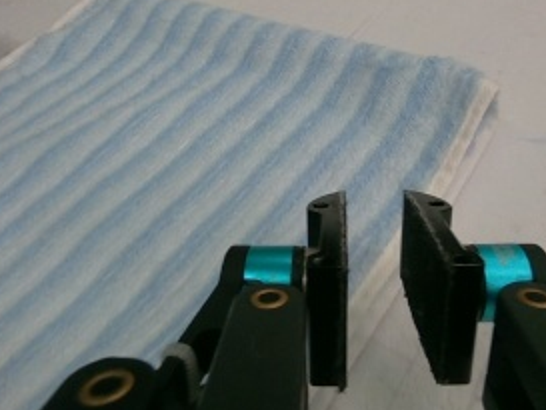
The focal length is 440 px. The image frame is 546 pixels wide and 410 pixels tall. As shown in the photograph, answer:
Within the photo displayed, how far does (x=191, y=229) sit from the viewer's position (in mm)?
178

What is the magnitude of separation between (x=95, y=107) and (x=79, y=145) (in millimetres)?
31

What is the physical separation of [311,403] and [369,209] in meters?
0.074

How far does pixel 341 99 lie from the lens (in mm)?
212

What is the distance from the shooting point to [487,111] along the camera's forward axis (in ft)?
0.611

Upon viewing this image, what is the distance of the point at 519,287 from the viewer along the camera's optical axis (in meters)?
0.066

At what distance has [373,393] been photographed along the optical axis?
124 mm

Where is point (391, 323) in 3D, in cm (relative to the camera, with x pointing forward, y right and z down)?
(13.6, 3.8, 3.8)

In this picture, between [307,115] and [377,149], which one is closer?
[377,149]

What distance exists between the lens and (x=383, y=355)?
0.130 metres

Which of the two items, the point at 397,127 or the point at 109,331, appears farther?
the point at 397,127

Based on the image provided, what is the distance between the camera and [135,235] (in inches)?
7.15

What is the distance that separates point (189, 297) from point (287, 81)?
0.414ft

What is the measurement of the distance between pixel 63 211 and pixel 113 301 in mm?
55

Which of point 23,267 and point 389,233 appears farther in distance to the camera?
point 23,267

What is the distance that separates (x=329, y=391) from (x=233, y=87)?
164mm

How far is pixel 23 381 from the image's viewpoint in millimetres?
152

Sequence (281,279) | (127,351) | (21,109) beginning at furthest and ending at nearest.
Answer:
(21,109) > (127,351) > (281,279)

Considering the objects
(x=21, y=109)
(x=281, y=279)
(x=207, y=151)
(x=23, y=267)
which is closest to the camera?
(x=281, y=279)

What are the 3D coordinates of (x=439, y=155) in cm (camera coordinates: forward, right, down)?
(17.6, 7.0, -2.1)

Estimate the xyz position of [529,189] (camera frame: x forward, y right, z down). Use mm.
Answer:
(156, 99, -6)

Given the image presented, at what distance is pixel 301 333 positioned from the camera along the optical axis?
0.199ft

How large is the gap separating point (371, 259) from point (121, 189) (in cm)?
11.4
